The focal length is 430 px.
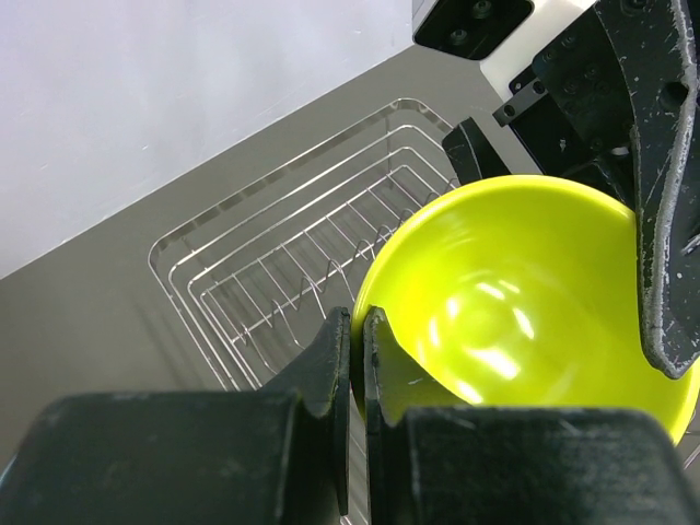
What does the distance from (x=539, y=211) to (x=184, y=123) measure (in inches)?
17.94

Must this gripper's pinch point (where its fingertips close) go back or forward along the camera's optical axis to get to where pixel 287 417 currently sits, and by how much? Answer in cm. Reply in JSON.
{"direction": "back", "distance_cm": 11.4}

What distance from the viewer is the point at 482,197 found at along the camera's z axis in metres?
0.141

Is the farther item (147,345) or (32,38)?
(147,345)

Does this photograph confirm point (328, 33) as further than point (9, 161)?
Yes

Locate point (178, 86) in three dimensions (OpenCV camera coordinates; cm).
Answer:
(-19.0, -19.0, 45.7)

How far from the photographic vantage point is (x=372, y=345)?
107 mm

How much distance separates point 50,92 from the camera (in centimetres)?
38.1

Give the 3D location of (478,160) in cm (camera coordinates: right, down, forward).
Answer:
(6.1, -5.1, 21.1)

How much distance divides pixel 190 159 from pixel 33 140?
16.6 cm

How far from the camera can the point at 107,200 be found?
1.624 feet

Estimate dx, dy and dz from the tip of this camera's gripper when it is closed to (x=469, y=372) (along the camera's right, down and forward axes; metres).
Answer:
(0.047, 0.027, 0.030)

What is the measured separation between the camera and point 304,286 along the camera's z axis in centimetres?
46.5

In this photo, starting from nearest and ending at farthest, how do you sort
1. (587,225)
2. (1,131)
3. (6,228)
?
(587,225), (1,131), (6,228)

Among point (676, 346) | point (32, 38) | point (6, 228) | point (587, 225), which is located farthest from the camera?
point (6, 228)

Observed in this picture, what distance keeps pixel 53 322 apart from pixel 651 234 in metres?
0.527

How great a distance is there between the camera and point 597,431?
0.032m

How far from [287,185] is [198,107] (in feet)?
0.436

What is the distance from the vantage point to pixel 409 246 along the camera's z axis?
5.82 inches

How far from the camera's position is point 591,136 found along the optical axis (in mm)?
175

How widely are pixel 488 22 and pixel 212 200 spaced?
40.6 cm

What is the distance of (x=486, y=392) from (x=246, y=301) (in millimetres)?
326

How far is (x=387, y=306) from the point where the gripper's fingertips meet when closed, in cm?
1.6

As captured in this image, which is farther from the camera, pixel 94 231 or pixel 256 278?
pixel 94 231

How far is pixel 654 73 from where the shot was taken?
12.9 cm

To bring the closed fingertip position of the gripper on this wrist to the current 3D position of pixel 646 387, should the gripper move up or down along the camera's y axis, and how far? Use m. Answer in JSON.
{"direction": "down", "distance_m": 0.024}

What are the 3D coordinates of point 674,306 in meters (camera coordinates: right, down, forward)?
(0.090, 0.012, 0.119)
